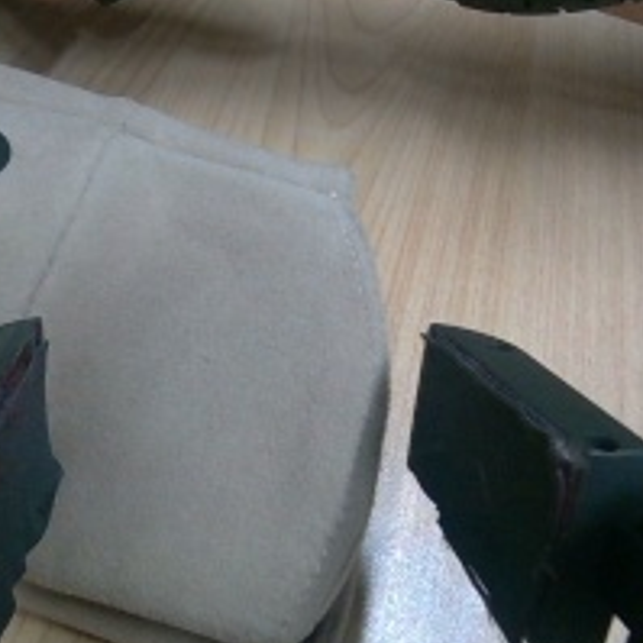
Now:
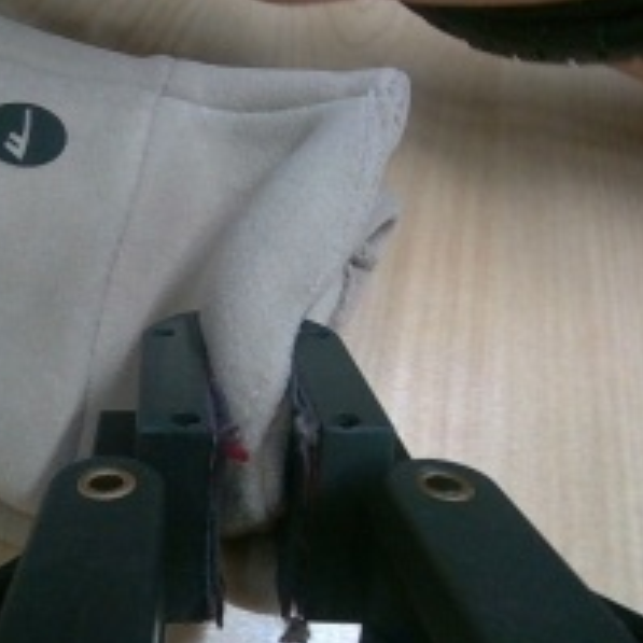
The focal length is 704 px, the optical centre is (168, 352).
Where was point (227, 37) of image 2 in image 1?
[235, 18]
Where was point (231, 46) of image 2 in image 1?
[238, 28]
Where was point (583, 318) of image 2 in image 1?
[611, 305]
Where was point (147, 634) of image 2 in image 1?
on the gripper
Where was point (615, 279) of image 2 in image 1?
out of view
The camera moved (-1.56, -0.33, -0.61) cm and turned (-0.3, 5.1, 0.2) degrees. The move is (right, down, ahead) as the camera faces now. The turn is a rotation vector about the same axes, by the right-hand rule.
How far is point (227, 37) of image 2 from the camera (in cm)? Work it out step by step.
In image 1: (235, 18)
Lens distortion: small
With the camera's turn undone = (235, 18) rotated by (0.3, -5.1, -0.2) degrees = (171, 15)
Parallax in x = 171 - 227 = -56 px
Pixels from centre = 171 - 168 = 3 px
Depth = (focal length × move right - pixels from centre × move ahead) / parallax = (704 × (-1.56) - 3 × (-0.61)) / (-56) = (-1098.24 - (-1.83)) / (-56) = -1096.41 / (-56) = 19.6 cm
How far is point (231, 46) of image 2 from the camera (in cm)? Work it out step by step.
In image 1: (238, 28)
Lens distortion: small
With the camera's turn undone = (238, 28) rotated by (0.3, -5.1, -0.2) degrees = (174, 25)
Parallax in x = 174 - 231 = -57 px
Pixels from centre = 174 - 168 = 6 px
Depth = (focal length × move right - pixels from centre × move ahead) / parallax = (704 × (-1.56) - 6 × (-0.61)) / (-57) = (-1098.24 - (-3.66)) / (-57) = -1094.58 / (-57) = 19.2 cm
